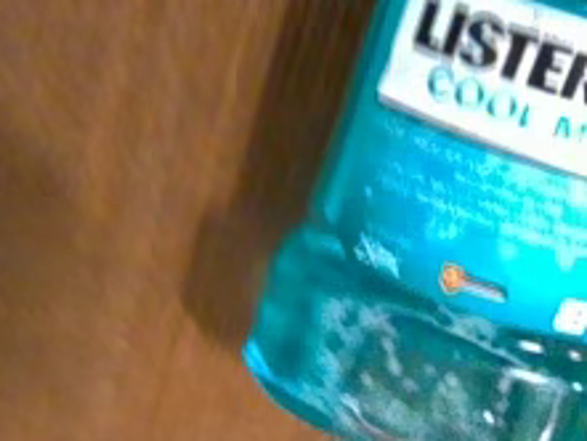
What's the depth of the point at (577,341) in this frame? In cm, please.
Estimated at 14.3 centimeters.

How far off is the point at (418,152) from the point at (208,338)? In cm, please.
It's about 9.9 centimeters.

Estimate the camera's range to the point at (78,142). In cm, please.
Roughly 21.3 centimeters from the viewpoint.

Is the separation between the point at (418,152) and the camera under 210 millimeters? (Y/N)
Y

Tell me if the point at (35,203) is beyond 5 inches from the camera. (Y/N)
Y

